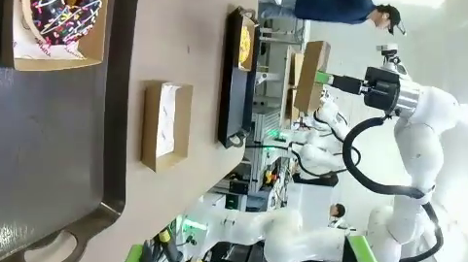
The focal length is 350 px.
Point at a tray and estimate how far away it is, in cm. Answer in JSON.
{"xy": [237, 81], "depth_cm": 99.9}
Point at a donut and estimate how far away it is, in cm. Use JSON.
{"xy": [62, 3], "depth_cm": 26.5}
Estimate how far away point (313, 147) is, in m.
2.79
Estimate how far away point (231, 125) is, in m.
1.02
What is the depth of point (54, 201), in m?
0.35
